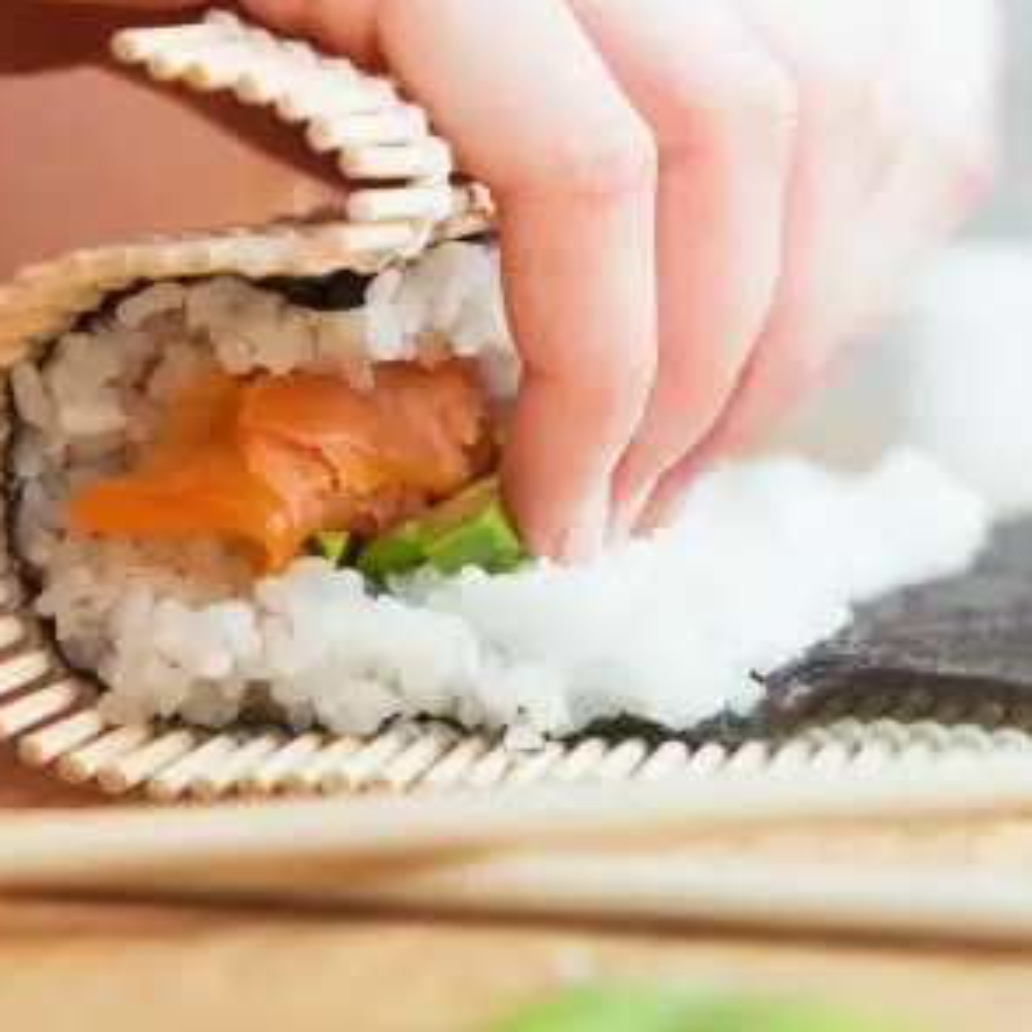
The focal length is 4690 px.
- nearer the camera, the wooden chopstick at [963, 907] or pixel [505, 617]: the wooden chopstick at [963, 907]
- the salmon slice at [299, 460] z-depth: 494 mm
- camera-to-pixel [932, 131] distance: 615 mm
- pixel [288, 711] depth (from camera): 487 mm
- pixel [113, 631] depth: 487 mm
